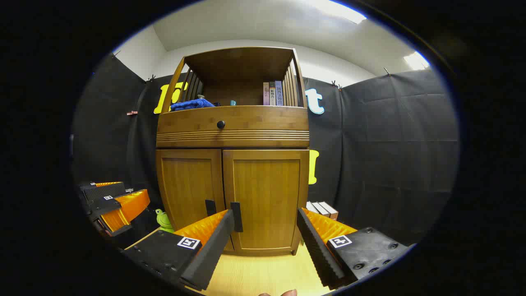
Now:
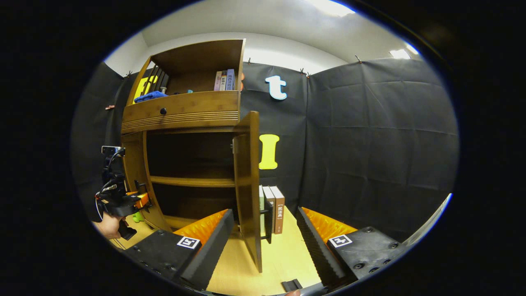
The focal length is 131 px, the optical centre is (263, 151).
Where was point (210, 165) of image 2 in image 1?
hidden
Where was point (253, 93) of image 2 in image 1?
hidden
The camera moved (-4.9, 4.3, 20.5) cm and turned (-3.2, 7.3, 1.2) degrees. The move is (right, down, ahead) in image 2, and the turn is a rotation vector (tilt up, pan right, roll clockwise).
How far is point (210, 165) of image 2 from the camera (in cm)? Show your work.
In image 1: hidden, so can't triangulate
Depth ≈ 80.6 cm
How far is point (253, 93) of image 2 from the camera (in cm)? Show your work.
In image 1: hidden, so can't triangulate
Depth ≈ 100.5 cm
